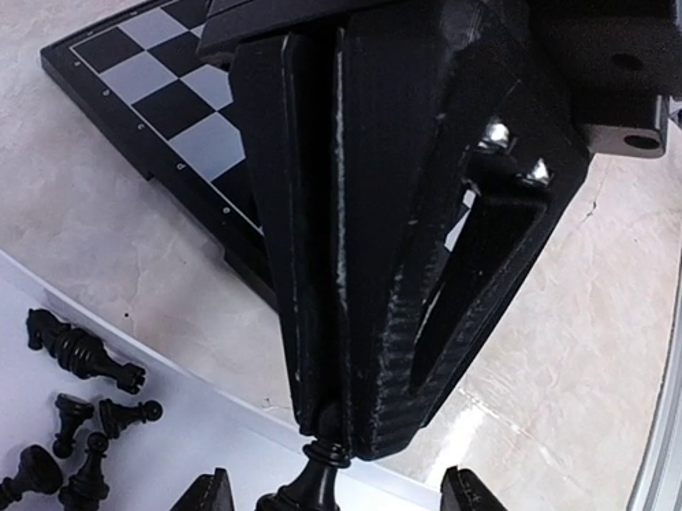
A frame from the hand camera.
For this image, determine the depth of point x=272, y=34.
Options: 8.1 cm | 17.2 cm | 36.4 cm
8.1 cm

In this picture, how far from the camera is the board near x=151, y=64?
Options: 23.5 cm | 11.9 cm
23.5 cm

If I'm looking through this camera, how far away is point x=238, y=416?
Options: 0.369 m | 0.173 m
0.173 m

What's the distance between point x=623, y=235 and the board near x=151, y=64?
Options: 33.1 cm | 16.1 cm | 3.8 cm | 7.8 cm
33.1 cm

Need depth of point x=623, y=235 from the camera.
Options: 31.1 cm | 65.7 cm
31.1 cm

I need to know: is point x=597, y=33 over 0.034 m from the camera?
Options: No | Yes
Yes

